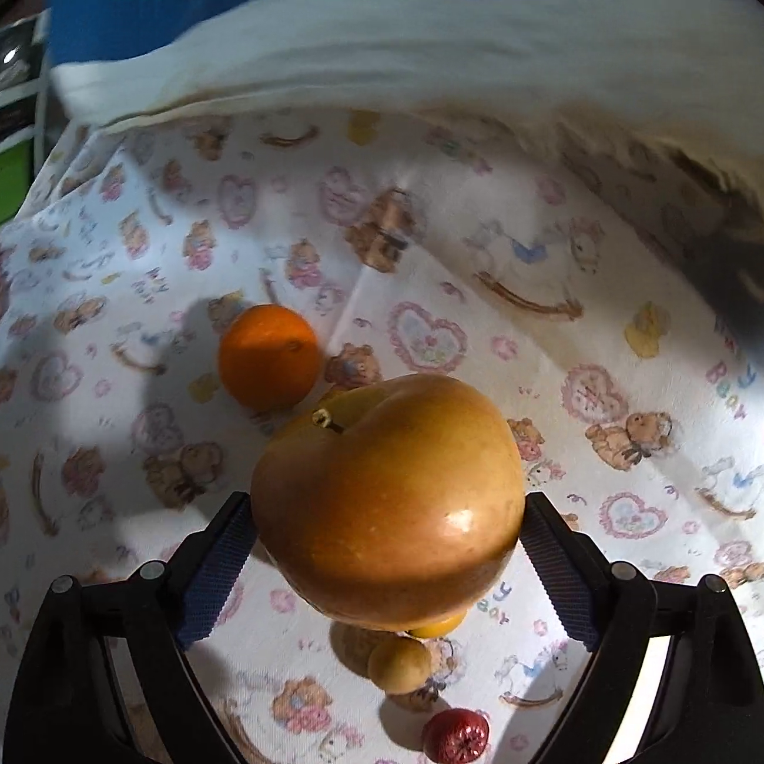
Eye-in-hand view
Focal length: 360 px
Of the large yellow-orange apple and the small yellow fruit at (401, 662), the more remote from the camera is the small yellow fruit.
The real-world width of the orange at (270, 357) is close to 0.048 m.
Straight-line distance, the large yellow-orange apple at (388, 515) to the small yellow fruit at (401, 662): 0.076 m.
